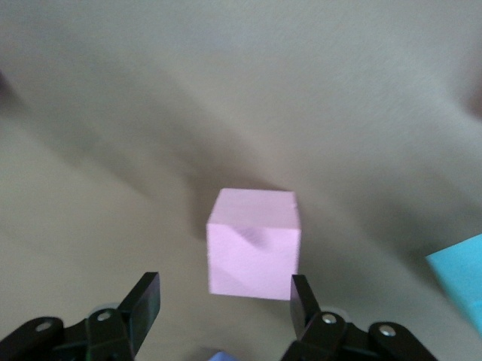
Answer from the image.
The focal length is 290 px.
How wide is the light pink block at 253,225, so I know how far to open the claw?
~6.0 cm
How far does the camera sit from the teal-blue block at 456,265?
~23.0 cm
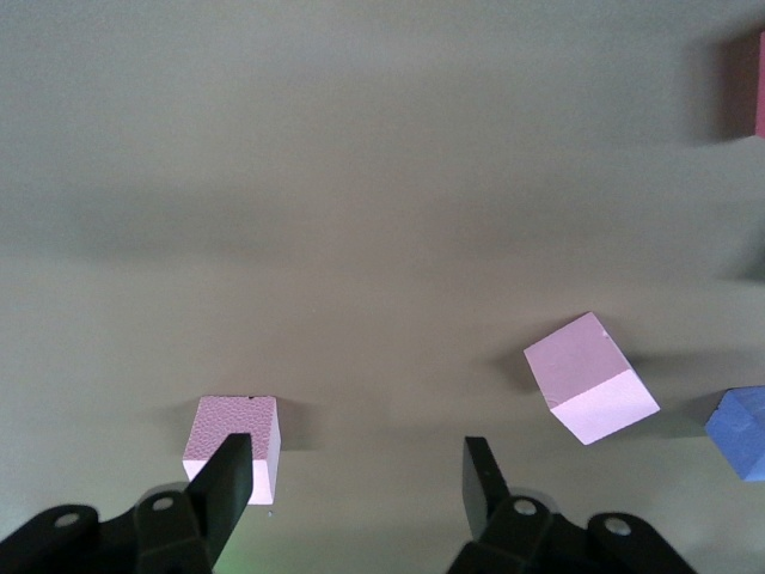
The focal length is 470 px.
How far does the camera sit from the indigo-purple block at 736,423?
~41.3 cm
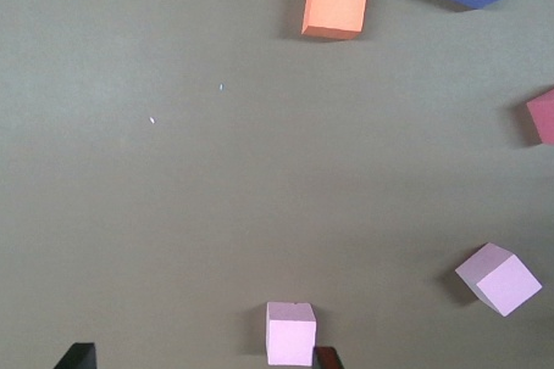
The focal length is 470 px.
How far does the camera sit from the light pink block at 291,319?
~60.8 cm
